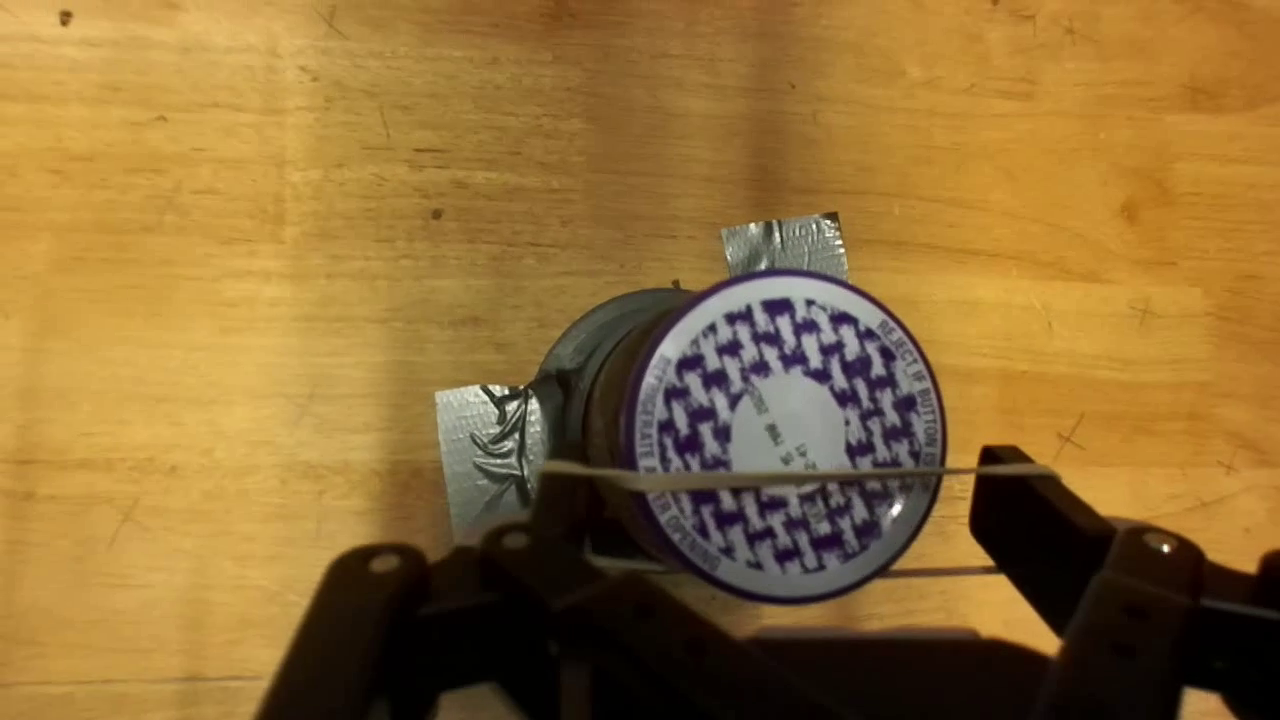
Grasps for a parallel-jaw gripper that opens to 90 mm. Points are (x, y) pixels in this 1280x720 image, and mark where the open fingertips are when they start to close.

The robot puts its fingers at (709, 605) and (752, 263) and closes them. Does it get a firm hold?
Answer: Yes

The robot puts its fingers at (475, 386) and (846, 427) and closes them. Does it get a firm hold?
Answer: No

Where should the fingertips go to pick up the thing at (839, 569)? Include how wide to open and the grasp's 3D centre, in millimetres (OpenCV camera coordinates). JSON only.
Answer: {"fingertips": [[727, 627], [757, 246]], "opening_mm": 84, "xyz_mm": [22, 15, 161]}

